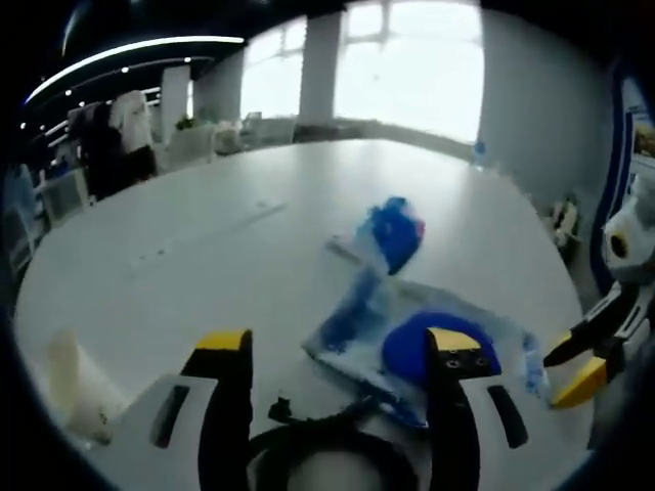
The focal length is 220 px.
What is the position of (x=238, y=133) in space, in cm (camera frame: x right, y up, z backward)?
(-128.8, 141.5, -242.0)

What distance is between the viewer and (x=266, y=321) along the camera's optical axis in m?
0.17

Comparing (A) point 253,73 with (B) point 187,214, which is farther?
(A) point 253,73

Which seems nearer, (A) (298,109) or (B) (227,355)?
(B) (227,355)

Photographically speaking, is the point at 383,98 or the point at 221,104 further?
the point at 221,104

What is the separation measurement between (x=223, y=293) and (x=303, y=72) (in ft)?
10.52

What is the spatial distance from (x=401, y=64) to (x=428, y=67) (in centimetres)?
29.1

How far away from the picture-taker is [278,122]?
2.19m

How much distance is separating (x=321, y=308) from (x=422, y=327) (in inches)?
3.55

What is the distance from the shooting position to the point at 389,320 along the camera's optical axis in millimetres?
168

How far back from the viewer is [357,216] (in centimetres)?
36.0

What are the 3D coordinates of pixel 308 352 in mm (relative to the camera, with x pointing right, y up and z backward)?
(-20, -79, -138)

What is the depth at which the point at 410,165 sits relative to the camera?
824 mm

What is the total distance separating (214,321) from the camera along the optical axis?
162 mm

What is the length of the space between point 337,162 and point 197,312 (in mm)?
664

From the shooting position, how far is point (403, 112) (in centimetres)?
186.8

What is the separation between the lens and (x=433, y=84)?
155.8 centimetres

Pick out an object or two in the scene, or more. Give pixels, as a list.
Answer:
- cable [317, 435]
